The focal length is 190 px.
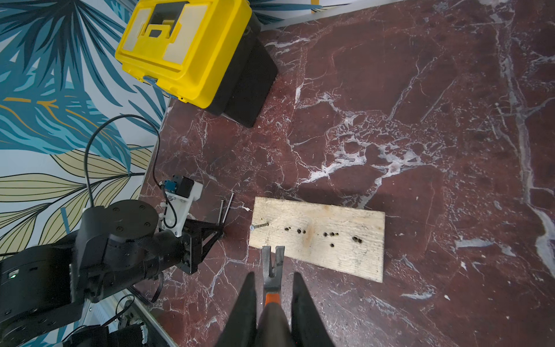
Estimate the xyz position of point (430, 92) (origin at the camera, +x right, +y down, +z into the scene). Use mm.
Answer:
(229, -106, 282)

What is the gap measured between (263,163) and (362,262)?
23.9 centimetres

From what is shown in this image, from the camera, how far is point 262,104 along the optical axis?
0.428 meters

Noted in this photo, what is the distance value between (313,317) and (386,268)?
0.264 meters

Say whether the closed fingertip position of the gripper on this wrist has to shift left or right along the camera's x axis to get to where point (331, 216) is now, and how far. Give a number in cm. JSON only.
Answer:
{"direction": "right", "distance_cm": 8.4}

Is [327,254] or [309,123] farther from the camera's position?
[309,123]

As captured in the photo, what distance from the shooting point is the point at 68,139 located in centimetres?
52.1

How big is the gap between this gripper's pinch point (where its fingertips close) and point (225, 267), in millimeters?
342

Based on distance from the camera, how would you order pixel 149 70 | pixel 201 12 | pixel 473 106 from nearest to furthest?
pixel 473 106 → pixel 201 12 → pixel 149 70

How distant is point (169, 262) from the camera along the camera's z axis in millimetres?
303

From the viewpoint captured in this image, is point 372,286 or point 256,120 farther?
point 256,120

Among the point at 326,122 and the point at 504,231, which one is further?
the point at 326,122

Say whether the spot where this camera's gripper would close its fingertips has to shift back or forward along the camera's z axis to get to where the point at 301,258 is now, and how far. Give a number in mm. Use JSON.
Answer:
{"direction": "forward", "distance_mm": 190}

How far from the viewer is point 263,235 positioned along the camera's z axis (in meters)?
0.325

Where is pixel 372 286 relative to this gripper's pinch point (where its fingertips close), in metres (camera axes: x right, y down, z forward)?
(0.138, 0.099, 0.174)

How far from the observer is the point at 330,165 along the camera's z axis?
1.091 feet

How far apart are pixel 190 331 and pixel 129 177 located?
0.496 m

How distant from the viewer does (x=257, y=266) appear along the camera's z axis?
361mm

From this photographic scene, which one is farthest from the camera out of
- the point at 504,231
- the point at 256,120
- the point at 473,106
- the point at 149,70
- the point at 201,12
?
the point at 256,120

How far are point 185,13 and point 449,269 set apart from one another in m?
0.517

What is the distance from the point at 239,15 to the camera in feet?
0.976

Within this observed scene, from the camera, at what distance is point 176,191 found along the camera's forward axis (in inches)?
12.68

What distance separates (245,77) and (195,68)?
3.75 inches

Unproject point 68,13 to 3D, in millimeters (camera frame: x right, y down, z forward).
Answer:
(-508, -366, 484)

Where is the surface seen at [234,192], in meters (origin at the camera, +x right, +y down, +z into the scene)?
(-0.082, 0.043, 0.424)

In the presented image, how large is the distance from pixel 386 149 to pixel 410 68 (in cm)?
12.5

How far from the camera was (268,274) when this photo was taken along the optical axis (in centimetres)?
9.1
